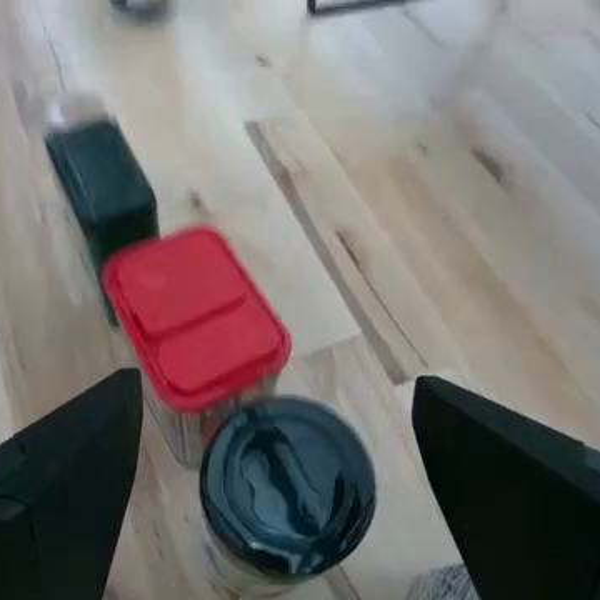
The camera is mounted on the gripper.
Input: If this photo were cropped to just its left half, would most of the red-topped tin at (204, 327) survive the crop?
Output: yes
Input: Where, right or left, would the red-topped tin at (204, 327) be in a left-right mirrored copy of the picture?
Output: right
